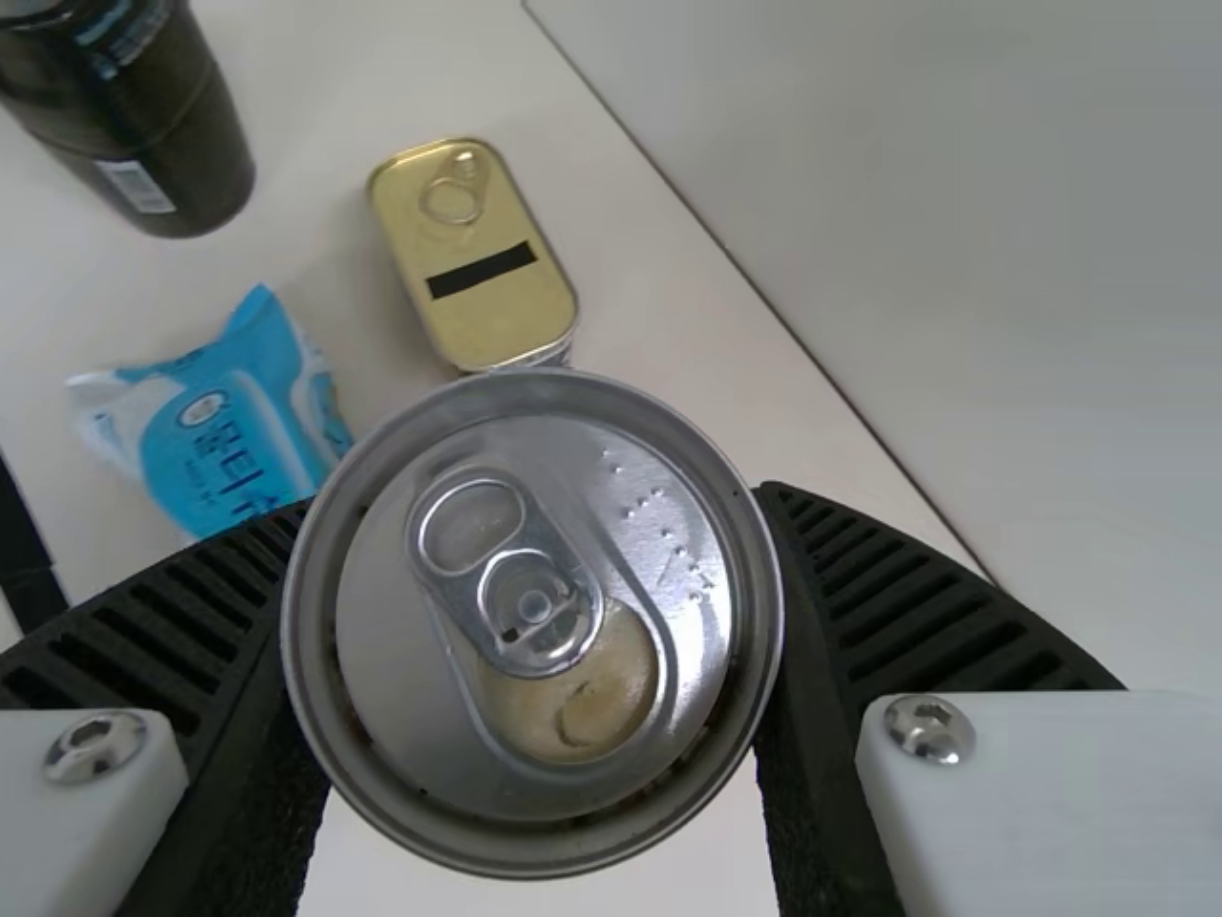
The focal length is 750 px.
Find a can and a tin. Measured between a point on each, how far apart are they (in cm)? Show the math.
Can: pixel (531, 625), depth ~ 8.4 cm
Tin: pixel (489, 291), depth ~ 27.9 cm
Difference in the image plane ~ 8.8 cm
Depth difference = 27.9 - 8.4 = 19.5 cm
Total distance = sqrt(difference in the image plane**2 + depth difference**2) = sqrt(8.8**2 + 19.5**2) = 21.4 cm
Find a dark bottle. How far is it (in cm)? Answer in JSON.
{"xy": [117, 85], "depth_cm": 24.9}
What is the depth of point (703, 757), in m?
0.08
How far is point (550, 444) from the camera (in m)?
0.09
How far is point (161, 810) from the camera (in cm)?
6.3
